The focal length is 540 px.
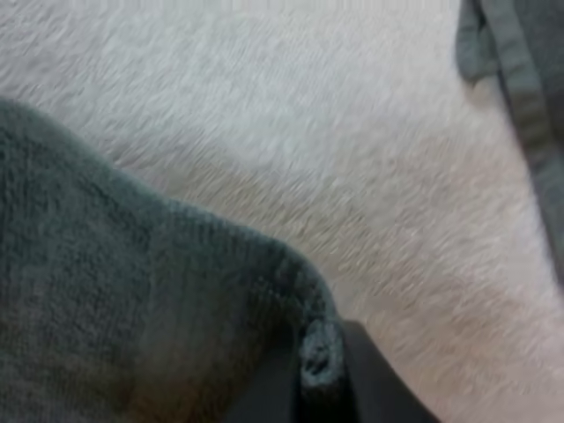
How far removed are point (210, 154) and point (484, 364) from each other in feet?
0.73

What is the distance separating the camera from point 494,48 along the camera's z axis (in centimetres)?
36.6

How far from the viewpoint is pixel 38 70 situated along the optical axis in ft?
1.13

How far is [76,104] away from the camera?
1.131 ft

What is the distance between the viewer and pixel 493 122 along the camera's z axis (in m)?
0.37

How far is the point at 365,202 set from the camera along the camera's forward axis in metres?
0.35

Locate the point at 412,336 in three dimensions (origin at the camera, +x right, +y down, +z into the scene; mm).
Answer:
(80, 75, 347)

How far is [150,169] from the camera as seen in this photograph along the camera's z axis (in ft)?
1.13

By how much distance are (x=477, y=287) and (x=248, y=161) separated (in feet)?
0.56

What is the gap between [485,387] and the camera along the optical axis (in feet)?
1.14

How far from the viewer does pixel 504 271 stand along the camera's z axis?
359mm

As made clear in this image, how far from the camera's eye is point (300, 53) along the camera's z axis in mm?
364

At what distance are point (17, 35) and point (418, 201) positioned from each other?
28.2cm

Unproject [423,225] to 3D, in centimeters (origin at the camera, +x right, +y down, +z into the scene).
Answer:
(9.0, 0.3, 35.7)

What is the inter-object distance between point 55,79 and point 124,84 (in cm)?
4.3

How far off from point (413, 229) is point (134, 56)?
8.49 inches

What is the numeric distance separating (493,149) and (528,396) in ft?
0.54

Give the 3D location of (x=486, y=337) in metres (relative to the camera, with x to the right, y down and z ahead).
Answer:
(0.129, 0.077, 0.352)
